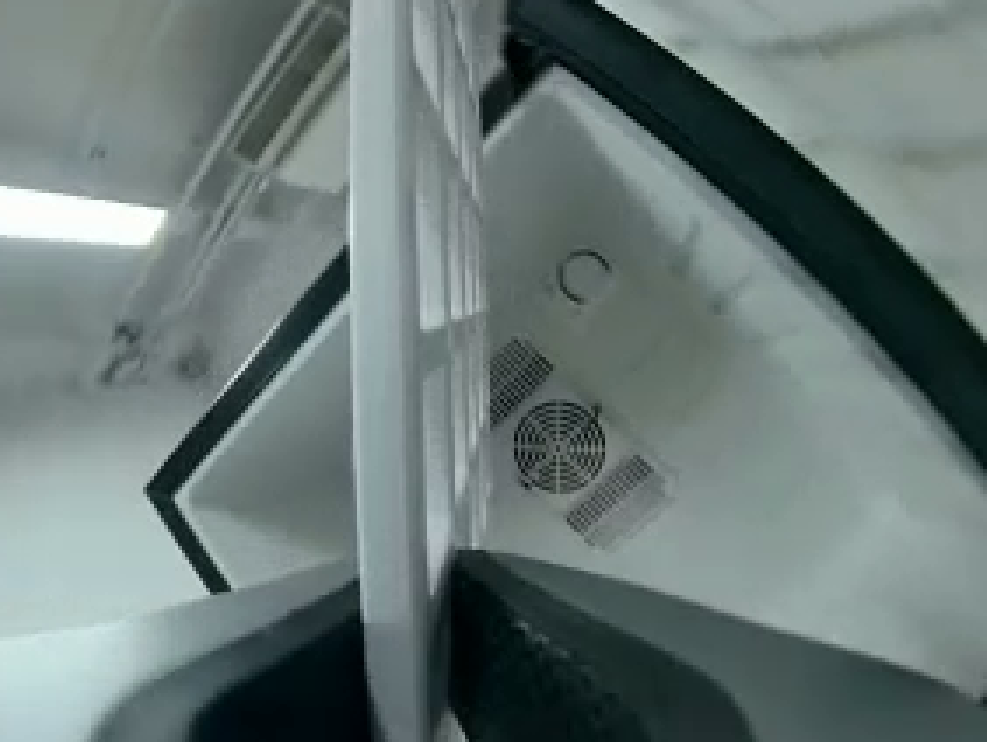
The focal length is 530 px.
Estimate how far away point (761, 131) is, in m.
0.179
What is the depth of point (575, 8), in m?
0.209
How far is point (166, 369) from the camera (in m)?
3.364
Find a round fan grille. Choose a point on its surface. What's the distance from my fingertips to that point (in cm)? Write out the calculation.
Where the fingertips would meet: at (419, 553), depth ≈ 10.7 cm
Round fan grille: at (561, 449), depth ≈ 44.5 cm
Forward = object depth - fingertip depth = 44.5 - 10.7 = 33.8 cm
Right of the fingertips ≈ 10.2 cm
Down from the fingertips ≈ 7.3 cm
Total distance = √(forward² + right² + down²) = √(33.8² + 10.2² + 7.3²) = 36.1 cm
